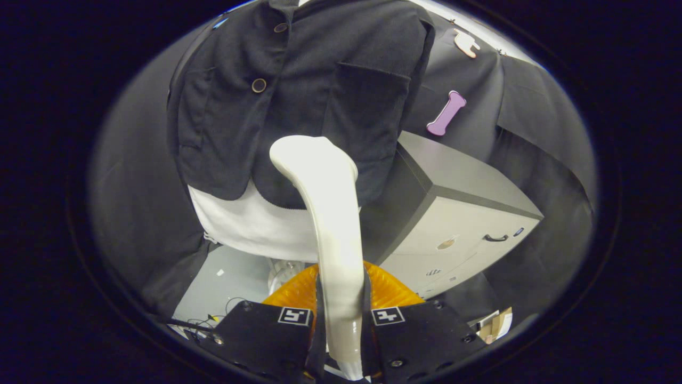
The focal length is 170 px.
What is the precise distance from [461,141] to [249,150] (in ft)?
3.364

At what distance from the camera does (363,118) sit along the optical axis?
0.204m

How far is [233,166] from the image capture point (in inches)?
7.63

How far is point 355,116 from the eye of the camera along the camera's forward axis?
0.200 m

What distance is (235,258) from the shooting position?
899mm

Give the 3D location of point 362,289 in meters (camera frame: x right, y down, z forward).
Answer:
(0.011, 0.071, 0.093)

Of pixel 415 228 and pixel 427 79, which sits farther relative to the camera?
pixel 427 79

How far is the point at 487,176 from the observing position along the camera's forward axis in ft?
1.058

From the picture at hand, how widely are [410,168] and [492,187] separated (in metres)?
0.213

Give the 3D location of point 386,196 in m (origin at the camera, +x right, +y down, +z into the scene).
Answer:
(0.069, 0.005, 0.289)

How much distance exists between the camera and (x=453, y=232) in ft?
0.780

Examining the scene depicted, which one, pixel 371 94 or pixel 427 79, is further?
pixel 427 79

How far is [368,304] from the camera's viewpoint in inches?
2.82

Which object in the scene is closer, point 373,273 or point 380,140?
point 373,273

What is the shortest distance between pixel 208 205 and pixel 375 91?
1.152ft

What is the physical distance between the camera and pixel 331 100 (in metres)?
0.183

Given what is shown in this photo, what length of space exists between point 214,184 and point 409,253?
0.346 m

